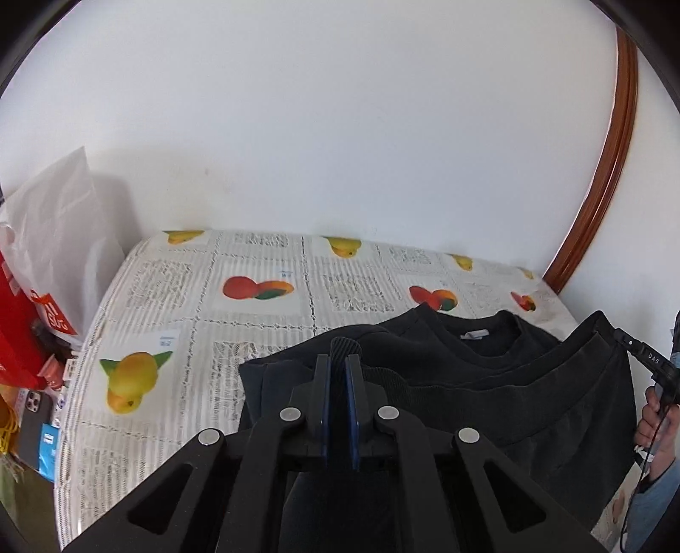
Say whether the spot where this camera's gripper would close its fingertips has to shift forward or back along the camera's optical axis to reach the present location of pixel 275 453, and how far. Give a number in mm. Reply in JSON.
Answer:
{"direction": "back", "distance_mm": 72}

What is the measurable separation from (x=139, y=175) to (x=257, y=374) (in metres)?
0.341

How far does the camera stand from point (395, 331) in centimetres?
27.7

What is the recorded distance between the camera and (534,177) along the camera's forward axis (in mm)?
393

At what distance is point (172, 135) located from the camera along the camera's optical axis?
0.829ft

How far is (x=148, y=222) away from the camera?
1.066 feet

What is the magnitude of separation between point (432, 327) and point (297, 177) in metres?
0.269

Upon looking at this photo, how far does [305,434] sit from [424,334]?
0.763 ft

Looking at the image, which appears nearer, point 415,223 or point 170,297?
point 170,297

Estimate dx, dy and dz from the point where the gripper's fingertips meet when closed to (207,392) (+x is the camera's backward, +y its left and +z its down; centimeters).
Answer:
(-6.5, 11.1, 4.9)

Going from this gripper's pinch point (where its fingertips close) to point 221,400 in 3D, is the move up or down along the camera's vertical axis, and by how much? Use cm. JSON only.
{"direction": "down", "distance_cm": 5.5}

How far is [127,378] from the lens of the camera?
17.3cm

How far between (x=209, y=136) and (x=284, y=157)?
0.363 ft

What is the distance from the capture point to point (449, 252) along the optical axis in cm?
48.8

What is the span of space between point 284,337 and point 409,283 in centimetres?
21.0

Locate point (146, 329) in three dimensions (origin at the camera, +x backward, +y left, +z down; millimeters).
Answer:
(-215, 194, 35)

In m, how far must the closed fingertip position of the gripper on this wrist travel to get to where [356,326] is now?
0.123

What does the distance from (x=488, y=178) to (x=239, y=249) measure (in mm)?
443

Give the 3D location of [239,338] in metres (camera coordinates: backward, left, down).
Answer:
(-0.243, 0.095, 0.043)

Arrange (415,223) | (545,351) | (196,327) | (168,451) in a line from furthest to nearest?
(415,223) > (545,351) > (196,327) > (168,451)

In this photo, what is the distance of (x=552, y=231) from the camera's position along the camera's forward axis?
1.665 feet

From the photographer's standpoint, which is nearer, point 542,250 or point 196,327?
point 196,327

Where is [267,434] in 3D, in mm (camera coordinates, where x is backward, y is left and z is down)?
(-65, 20, 40)

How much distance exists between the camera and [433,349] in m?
0.264

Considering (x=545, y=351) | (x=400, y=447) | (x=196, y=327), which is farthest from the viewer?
(x=545, y=351)

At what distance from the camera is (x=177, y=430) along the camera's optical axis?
162mm
